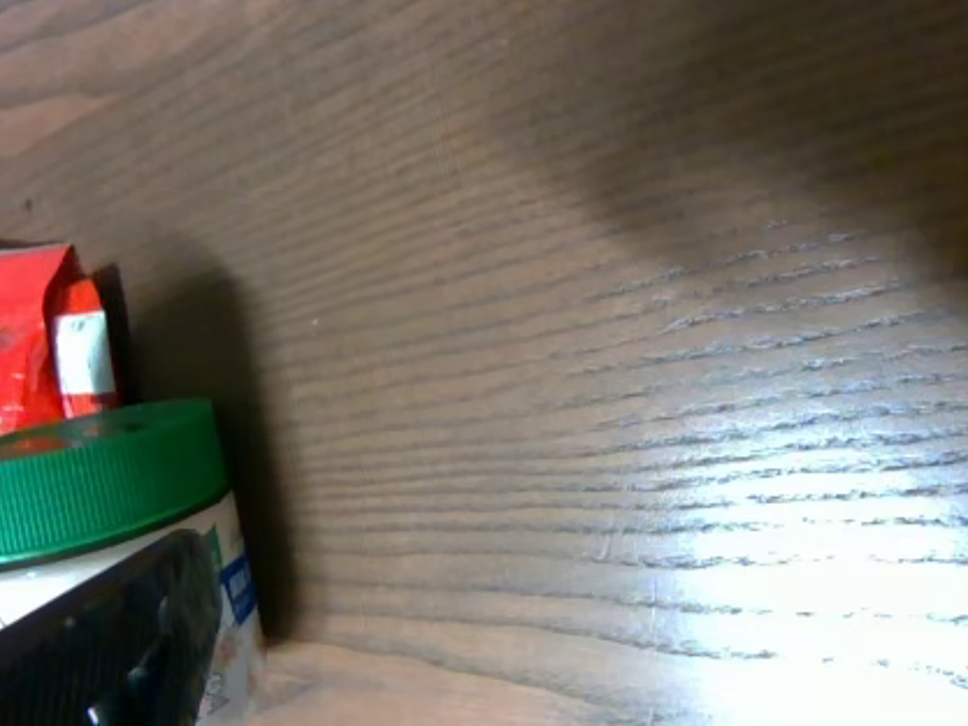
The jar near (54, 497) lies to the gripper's left.
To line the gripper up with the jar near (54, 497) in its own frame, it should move 117mm to the left and 38mm down.
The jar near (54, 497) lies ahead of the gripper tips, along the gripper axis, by 61mm.
